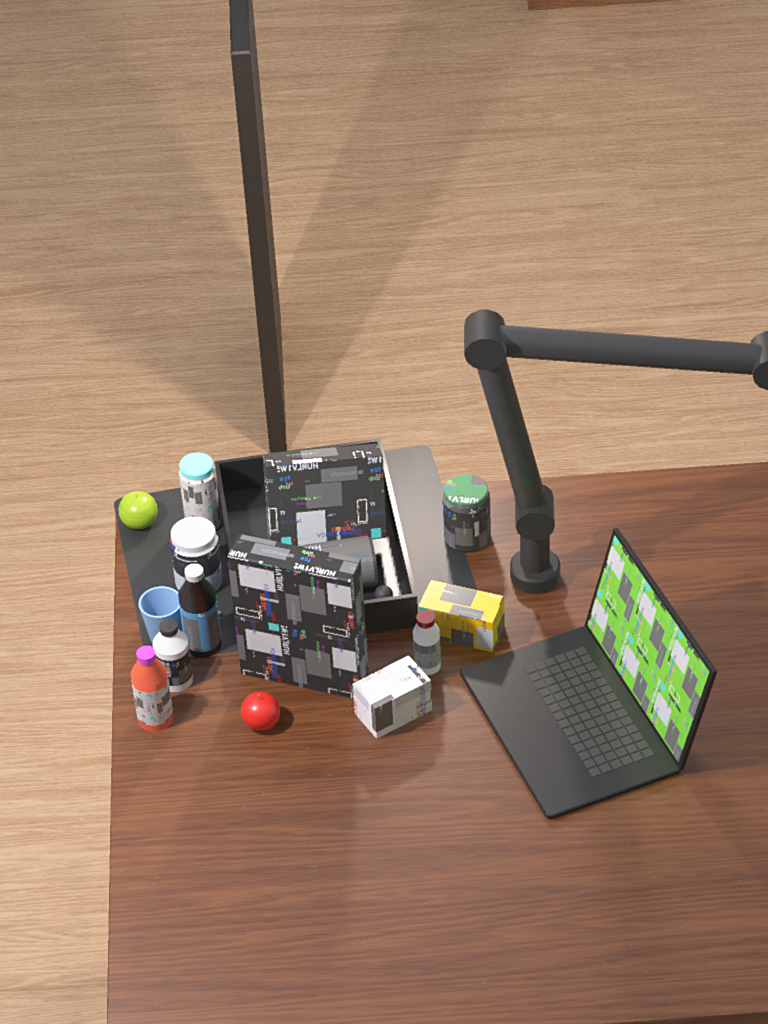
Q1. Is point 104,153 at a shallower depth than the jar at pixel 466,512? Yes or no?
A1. No

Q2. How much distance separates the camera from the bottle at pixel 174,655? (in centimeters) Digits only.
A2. 465

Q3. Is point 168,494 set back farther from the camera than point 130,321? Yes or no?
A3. No

